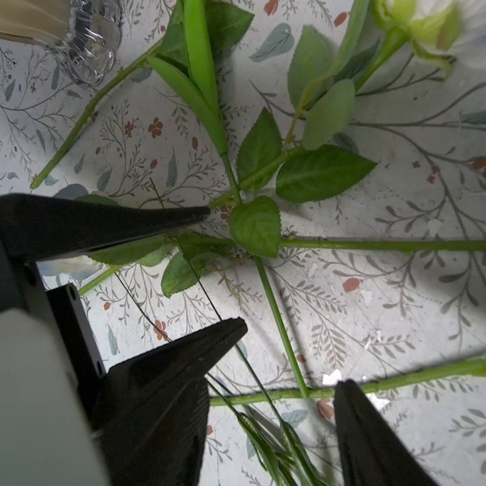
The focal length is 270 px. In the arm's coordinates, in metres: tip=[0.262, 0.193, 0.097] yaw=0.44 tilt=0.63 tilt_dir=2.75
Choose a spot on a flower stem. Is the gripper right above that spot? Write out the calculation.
Flower stem: pixel (260, 265)
Where the gripper would land: (336, 321)
Error right in the picture ≈ -0.054 m
Error up in the picture ≈ 0.031 m
Picture right, in the arm's axes = (cos(yaw), sin(yaw)) = (cos(0.44), sin(0.44)) = (0.905, 0.426)
Picture up, in the arm's axes = (-sin(yaw), cos(yaw)) = (-0.426, 0.905)
Move = error right × picture right + error up × picture up = -0.054 × (0.905, 0.426) + 0.031 × (-0.426, 0.905) = (-0.062, 0.005) m
Target = tip + move = (0.262, 0.193) + (-0.062, 0.005) = (0.200, 0.198) m
Distance to move = √((-0.062)² + 0.005²) = 0.062 m
Lined up (within 0.02 m)? 0.062 ≥ 0.02, so no
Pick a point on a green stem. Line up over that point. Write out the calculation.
Green stem: pixel (138, 63)
Where the gripper would land: (336, 321)
Error right in the picture ≈ -0.172 m
Error up in the picture ≈ 0.189 m
Picture right, in the arm's axes = (cos(yaw), sin(yaw)) = (cos(0.44), sin(0.44)) = (0.905, 0.426)
Picture up, in the arm's axes = (-sin(yaw), cos(yaw)) = (-0.426, 0.905)
Move = error right × picture right + error up × picture up = -0.172 × (0.905, 0.426) + 0.189 × (-0.426, 0.905) = (-0.236, 0.098) m
Target = tip + move = (0.262, 0.193) + (-0.236, 0.098) = (0.026, 0.291) m
Distance to move = √((-0.236)² + 0.098²) = 0.256 m
Lined up to begin with (within 0.02 m)? 0.256 ≥ 0.02, so no
